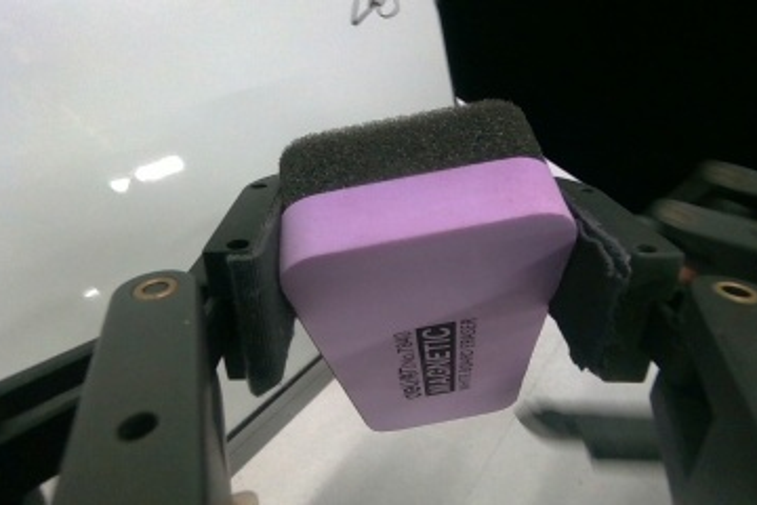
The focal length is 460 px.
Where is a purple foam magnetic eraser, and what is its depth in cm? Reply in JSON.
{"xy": [423, 255], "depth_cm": 7.4}
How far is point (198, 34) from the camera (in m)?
0.159
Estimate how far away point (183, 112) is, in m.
0.156
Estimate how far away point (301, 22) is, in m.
0.192
